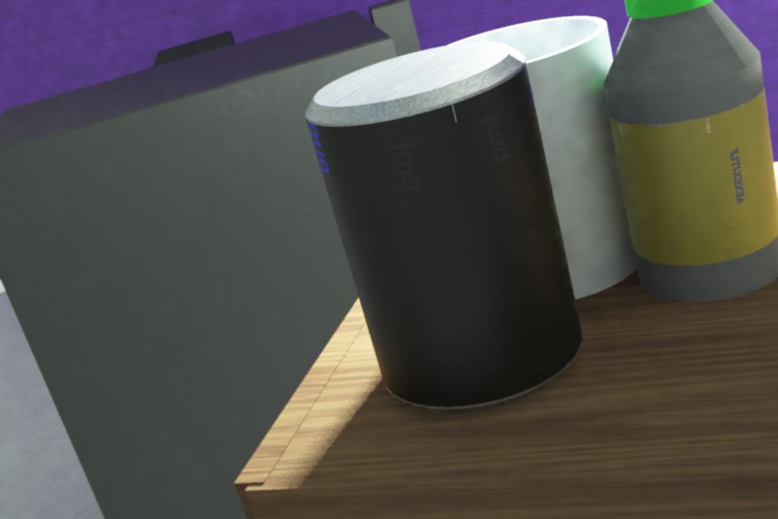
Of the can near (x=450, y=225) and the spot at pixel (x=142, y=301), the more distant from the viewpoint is the spot at pixel (x=142, y=301).
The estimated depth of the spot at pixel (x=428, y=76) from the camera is 0.319 m.
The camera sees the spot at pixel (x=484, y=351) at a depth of 0.328 m.
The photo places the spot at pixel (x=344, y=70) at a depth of 1.784 m.
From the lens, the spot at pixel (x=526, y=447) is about 0.315 m away.
